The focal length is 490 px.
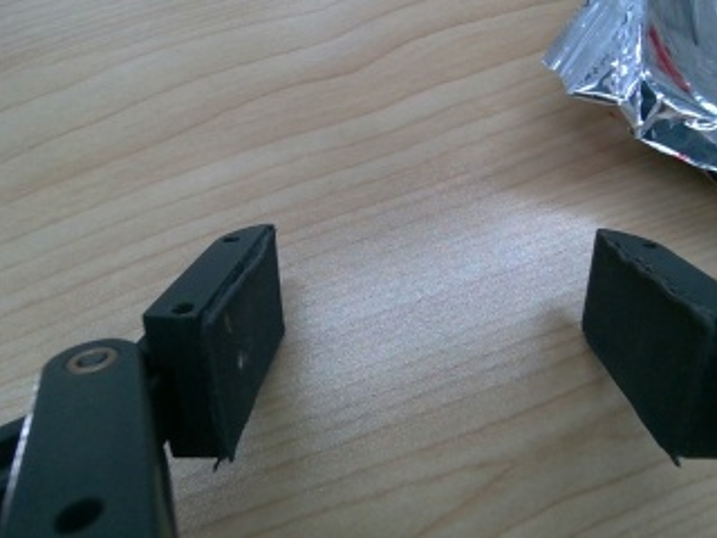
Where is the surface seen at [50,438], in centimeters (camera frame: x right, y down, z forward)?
(-3.5, 1.9, 5.8)

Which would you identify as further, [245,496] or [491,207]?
[491,207]

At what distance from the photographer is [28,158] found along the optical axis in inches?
5.26

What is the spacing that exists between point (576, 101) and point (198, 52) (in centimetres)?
11.2

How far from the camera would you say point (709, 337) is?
6.2 cm

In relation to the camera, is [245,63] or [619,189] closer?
[619,189]

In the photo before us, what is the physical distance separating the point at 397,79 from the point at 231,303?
0.093m

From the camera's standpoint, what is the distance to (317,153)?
5.14 inches

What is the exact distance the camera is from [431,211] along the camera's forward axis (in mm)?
122

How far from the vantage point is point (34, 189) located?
0.425ft

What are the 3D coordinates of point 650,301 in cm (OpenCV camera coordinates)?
(4.7, 0.5, 7.4)

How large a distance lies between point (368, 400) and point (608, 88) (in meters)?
0.087

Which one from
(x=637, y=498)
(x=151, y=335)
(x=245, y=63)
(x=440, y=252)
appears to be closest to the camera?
(x=151, y=335)

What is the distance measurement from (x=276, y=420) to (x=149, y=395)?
39mm

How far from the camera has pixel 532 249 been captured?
4.60 inches

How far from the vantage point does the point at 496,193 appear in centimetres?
12.4

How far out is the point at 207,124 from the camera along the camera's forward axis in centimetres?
13.6

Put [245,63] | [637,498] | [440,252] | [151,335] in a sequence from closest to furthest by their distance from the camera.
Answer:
[151,335]
[637,498]
[440,252]
[245,63]

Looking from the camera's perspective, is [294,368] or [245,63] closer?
[294,368]

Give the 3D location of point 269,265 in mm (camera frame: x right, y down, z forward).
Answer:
(-16, -1, 93)

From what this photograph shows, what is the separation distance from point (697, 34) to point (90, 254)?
169 mm

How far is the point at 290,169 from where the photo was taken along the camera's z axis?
0.129m
